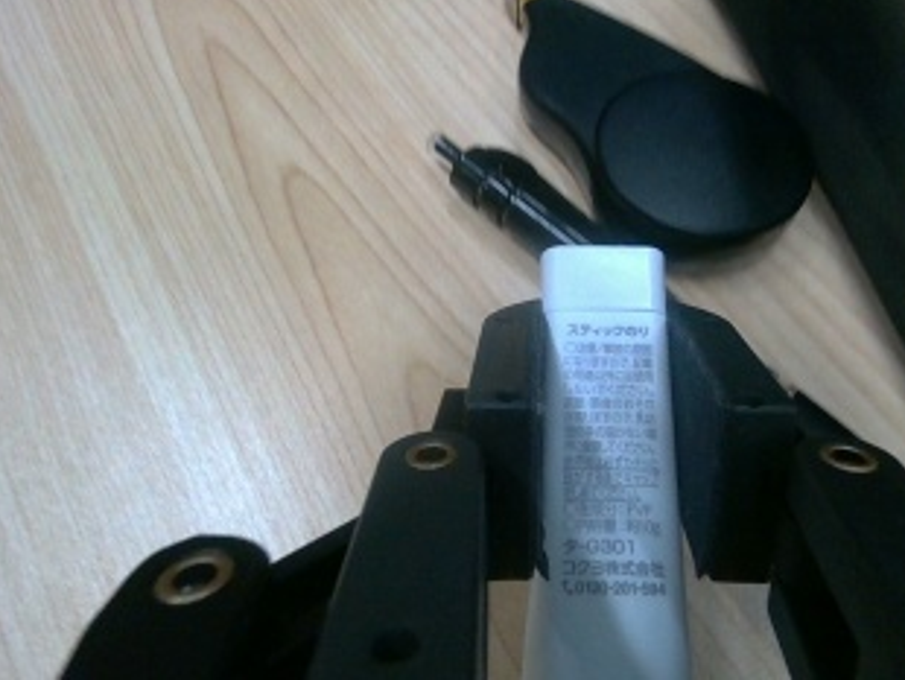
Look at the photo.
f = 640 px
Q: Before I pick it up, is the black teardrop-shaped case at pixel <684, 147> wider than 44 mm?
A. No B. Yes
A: B
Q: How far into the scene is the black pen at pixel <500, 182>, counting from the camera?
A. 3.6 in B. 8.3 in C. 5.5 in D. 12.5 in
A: C
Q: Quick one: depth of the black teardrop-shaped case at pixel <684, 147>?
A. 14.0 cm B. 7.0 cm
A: A
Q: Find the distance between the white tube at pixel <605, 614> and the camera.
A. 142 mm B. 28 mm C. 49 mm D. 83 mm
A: D
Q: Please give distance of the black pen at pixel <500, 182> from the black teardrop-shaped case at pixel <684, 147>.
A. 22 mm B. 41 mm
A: B
